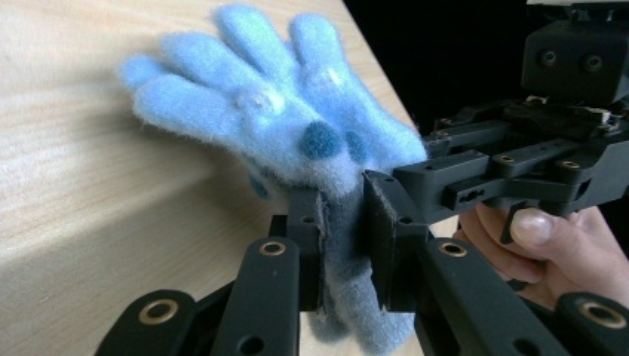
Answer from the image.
camera to the point at (453, 156) distance pls
[centimeters]
12.9
How far away from the viewer does the point at (91, 263) sit, in centimeters?
9.3
Would you say the point at (107, 27) sits under 10cm away from the camera?
no
Compute the depth of the point at (473, 193) in camera coordinates. [centimeters]
12.5
the point at (324, 54) or the point at (285, 66) nearer to camera
point at (285, 66)
please estimate depth for the point at (14, 205)
[centimeters]
8.5
How far is the point at (14, 205) located from the point at (473, 193), in centimeters?
14.8
